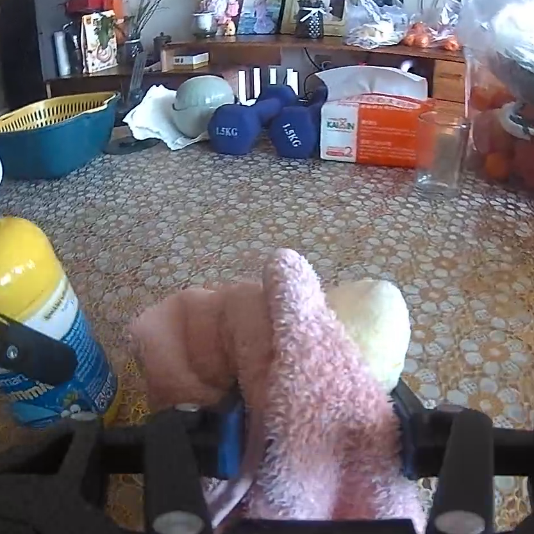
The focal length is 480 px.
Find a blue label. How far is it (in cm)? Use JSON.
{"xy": [36, 404], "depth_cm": 18.0}
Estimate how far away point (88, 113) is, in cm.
49.5
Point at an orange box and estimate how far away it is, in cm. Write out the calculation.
Pixel: (371, 129)
Opposite edges: (372, 164), (379, 94)
Size in the image = sqrt((379 - 372)^2 + (164 - 94)^2) = 70 px
Real size ≈ 8.0 cm
Distance from the camera = focal length * real size / size in the image = 480 * 8.0 / 70 = 54.9 cm
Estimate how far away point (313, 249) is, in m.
0.382
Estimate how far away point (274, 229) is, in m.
0.410
